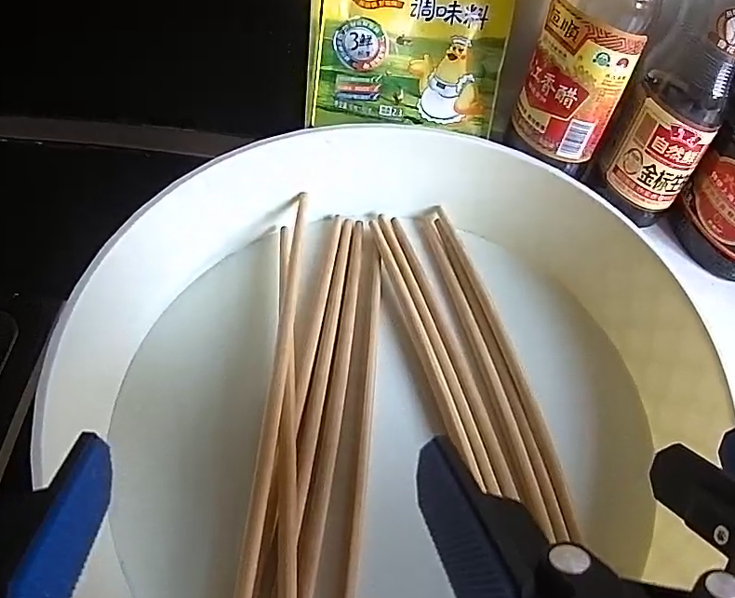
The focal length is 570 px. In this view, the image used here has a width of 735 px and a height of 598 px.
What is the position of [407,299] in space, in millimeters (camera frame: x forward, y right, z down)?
(279, 20, 0)

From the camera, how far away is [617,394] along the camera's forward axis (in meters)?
0.278

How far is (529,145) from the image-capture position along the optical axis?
0.362 metres

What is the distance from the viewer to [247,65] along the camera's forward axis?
31.5 centimetres

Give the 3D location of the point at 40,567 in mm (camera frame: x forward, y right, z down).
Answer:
(69, -47, 41)

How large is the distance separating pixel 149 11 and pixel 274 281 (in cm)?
17.7

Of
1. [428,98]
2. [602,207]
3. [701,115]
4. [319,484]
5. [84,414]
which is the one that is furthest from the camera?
[428,98]

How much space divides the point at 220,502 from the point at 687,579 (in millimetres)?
204

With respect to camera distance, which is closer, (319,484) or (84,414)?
(84,414)

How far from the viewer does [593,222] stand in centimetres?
27.9

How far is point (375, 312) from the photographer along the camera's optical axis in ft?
0.903

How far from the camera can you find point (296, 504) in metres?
0.218

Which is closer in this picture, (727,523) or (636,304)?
(727,523)

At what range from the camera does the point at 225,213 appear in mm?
267

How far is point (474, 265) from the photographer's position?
310 mm

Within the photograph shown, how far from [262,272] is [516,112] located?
0.207 meters

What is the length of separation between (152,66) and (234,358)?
196 mm

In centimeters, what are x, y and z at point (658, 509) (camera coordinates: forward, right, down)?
(24.3, 14.8, 10.1)

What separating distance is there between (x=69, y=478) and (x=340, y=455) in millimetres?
158

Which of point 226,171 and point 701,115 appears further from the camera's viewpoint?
point 701,115

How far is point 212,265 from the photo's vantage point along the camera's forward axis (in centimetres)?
28.0

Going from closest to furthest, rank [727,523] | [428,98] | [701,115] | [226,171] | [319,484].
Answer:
[727,523], [319,484], [226,171], [701,115], [428,98]

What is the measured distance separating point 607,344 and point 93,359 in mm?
257
